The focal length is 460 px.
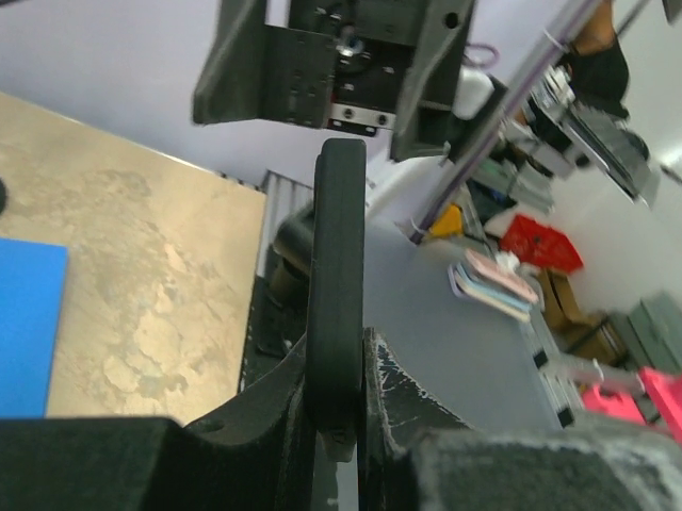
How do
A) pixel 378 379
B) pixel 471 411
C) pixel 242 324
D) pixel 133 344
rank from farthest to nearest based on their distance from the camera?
1. pixel 471 411
2. pixel 242 324
3. pixel 133 344
4. pixel 378 379

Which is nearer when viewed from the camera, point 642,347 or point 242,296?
point 242,296

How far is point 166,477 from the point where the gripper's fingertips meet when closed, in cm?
11.3

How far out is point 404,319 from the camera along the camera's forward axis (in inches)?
27.93

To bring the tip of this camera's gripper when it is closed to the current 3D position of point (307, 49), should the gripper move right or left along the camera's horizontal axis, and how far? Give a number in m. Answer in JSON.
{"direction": "left", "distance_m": 0.020}

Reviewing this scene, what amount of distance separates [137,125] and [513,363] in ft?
2.428

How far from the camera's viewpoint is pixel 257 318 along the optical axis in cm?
57.9

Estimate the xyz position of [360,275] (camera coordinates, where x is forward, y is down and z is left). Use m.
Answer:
(0.103, 0.004, -0.005)

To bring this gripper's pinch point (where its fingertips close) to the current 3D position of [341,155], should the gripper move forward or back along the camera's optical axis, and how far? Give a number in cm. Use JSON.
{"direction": "back", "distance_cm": 3.0}

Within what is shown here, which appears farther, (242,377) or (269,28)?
(242,377)

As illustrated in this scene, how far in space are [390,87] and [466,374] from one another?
52.9 cm

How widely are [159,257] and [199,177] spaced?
20.3 centimetres

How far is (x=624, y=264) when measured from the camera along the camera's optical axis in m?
2.577

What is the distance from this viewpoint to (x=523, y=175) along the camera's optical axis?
135.3 cm

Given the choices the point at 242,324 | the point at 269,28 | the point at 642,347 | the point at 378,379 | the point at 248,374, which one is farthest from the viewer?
the point at 642,347

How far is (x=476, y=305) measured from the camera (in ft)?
2.746

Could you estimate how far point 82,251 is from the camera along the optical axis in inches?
21.48

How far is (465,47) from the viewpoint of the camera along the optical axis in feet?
0.728

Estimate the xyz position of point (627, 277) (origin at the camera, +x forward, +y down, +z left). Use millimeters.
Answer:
(2527, 126, -1657)

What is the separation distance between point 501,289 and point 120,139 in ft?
2.234

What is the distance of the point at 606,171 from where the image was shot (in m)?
0.575

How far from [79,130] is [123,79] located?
0.103 meters

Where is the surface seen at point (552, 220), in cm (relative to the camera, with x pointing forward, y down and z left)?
(310.1, -24.2, -148.0)

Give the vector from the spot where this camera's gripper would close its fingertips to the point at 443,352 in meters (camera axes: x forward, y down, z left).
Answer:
(0.547, 0.124, -0.157)

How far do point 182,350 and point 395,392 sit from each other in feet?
1.514

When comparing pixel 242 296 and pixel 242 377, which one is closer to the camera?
pixel 242 377

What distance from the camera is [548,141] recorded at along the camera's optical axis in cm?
78.2
